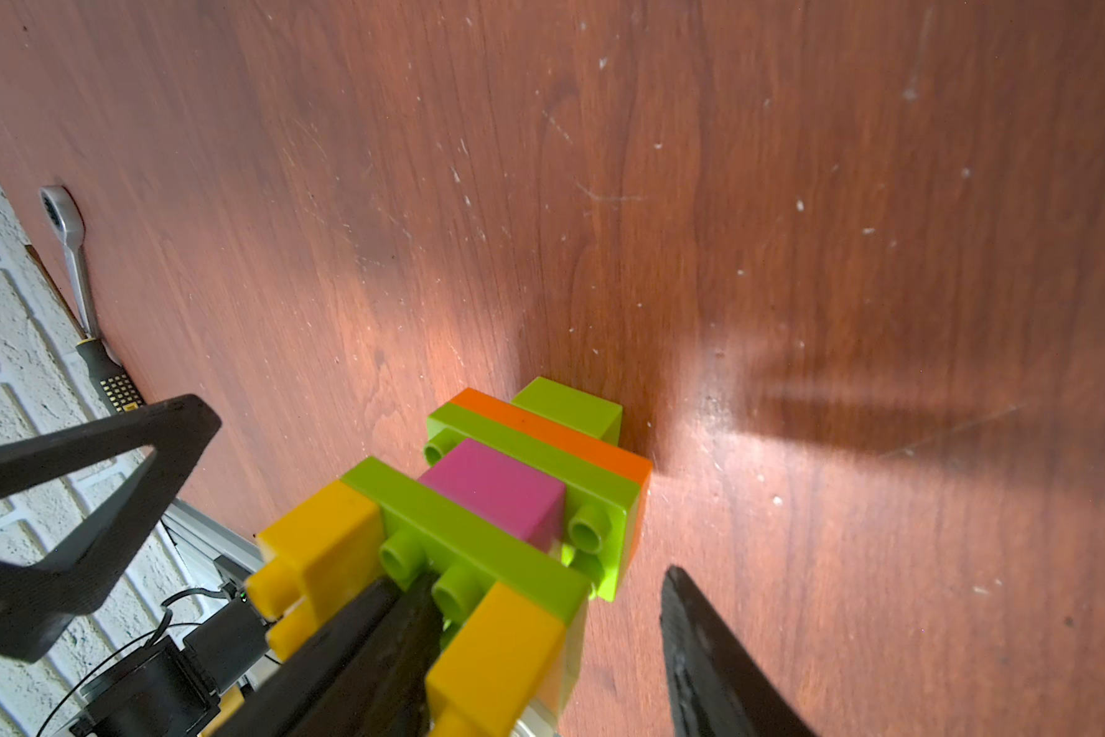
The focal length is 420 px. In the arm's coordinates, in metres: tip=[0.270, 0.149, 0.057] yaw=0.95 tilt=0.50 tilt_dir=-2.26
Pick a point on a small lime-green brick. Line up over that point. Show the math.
Small lime-green brick: pixel (553, 401)
Spot straight below the gripper: (582, 554)
Error right in the picture ≈ -0.025 m
Error up in the picture ≈ 0.018 m
Picture right, in the arm's axes = (cos(yaw), sin(yaw)) = (cos(0.95), sin(0.95)) = (0.582, 0.813)
Picture up, in the arm's axes = (-sin(yaw), cos(yaw)) = (-0.813, 0.582)
Move = error right × picture right + error up × picture up = -0.025 × (0.582, 0.813) + 0.018 × (-0.813, 0.582) = (-0.029, -0.010) m
Goal = tip + move = (0.270, 0.149) + (-0.029, -0.010) = (0.241, 0.139) m
Length of the move = √((-0.029)² + (-0.010)²) = 0.031 m
Lined up to begin with (within 0.02 m)? 0.031 ≥ 0.02, so no
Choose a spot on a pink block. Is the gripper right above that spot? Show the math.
Pink block: pixel (511, 494)
Spot straight below the gripper: (582, 554)
Error right in the picture ≈ -0.015 m
Error up in the picture ≈ 0.018 m
Picture right, in the arm's axes = (cos(yaw), sin(yaw)) = (cos(0.95), sin(0.95)) = (0.582, 0.813)
Picture up, in the arm's axes = (-sin(yaw), cos(yaw)) = (-0.813, 0.582)
Move = error right × picture right + error up × picture up = -0.015 × (0.582, 0.813) + 0.018 × (-0.813, 0.582) = (-0.023, -0.002) m
Goal = tip + move = (0.270, 0.149) + (-0.023, -0.002) = (0.247, 0.147) m
Length of the move = √((-0.023)² + (-0.002)²) = 0.023 m
Lined up (within 0.02 m)? 0.023 ≥ 0.02, so no
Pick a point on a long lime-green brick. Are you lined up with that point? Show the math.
Long lime-green brick: pixel (458, 538)
Spot straight below the gripper: (582, 554)
Error right in the picture ≈ -0.015 m
Error up in the picture ≈ 0.020 m
Picture right, in the arm's axes = (cos(yaw), sin(yaw)) = (cos(0.95), sin(0.95)) = (0.582, 0.813)
Picture up, in the arm's axes = (-sin(yaw), cos(yaw)) = (-0.813, 0.582)
Move = error right × picture right + error up × picture up = -0.015 × (0.582, 0.813) + 0.020 × (-0.813, 0.582) = (-0.025, -0.001) m
Goal = tip + move = (0.270, 0.149) + (-0.025, -0.001) = (0.245, 0.148) m
Length of the move = √((-0.025)² + (-0.001)²) = 0.025 m
Lined up (within 0.02 m)? 0.025 ≥ 0.02, so no
